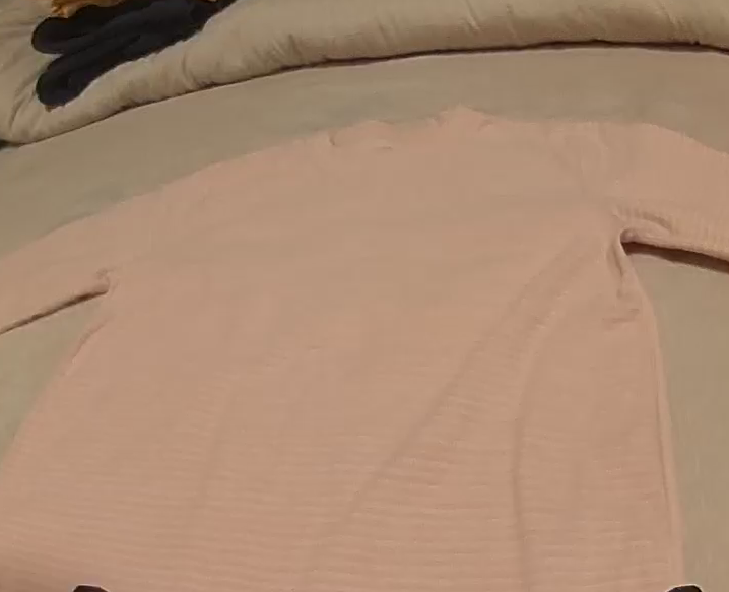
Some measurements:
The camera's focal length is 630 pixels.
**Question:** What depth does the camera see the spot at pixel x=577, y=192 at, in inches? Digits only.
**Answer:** 15.5

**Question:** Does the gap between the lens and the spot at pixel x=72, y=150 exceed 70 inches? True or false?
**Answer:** False.

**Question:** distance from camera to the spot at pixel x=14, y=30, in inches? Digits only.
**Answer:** 34.5

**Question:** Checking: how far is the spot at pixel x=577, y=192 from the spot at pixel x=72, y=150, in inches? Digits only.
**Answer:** 25.3

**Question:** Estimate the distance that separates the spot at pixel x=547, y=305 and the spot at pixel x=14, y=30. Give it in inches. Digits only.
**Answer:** 39.3

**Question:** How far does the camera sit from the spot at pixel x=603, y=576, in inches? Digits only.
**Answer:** 8.1

